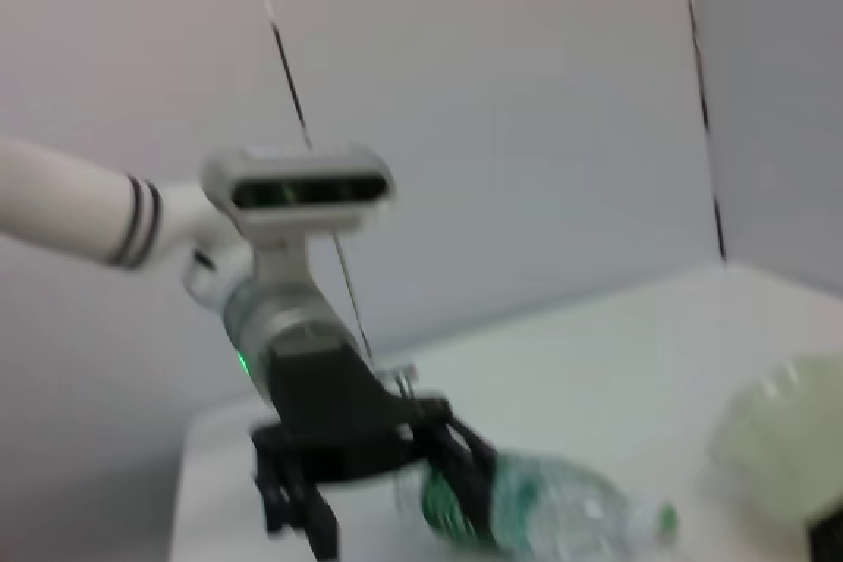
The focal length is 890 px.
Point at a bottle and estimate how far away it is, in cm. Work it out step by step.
Pixel: (559, 512)
Edges: (531, 557), (542, 456)
Span in the image = sqrt((542 - 531)**2 + (557 - 456)**2) = 102 px
True span ~ 5.8 cm
Depth = focal length * true span / span in the image = 890 * 5.8 / 102 = 50.6 cm
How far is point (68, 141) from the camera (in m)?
0.814
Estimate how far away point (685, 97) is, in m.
0.917
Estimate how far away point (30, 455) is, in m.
0.877
